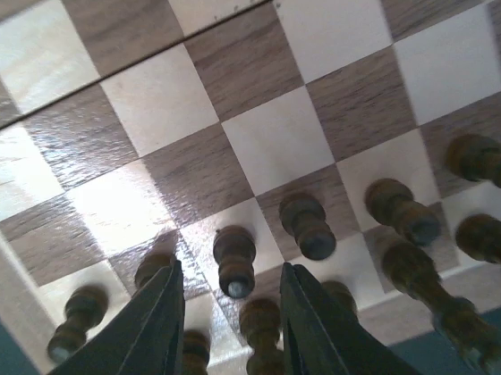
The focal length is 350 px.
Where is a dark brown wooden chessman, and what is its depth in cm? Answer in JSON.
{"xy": [408, 267], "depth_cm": 12.2}
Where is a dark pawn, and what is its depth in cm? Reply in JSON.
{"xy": [390, 203], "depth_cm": 11.4}
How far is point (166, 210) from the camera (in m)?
0.127
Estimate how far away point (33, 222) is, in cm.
12.8
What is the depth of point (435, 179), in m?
0.125
